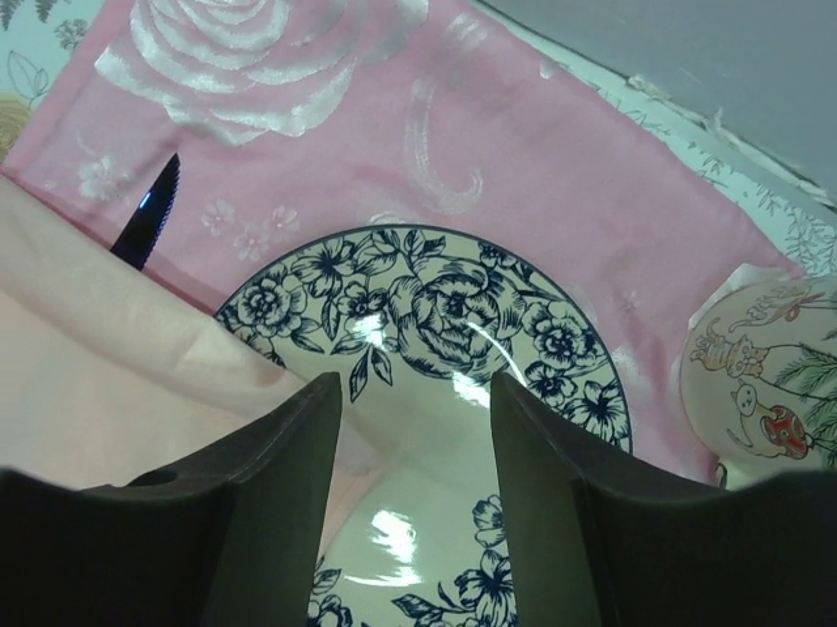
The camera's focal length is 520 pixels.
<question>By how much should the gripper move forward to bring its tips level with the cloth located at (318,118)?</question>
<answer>Roughly 15.6 cm</answer>
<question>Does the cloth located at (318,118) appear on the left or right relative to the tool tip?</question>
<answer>Left</answer>
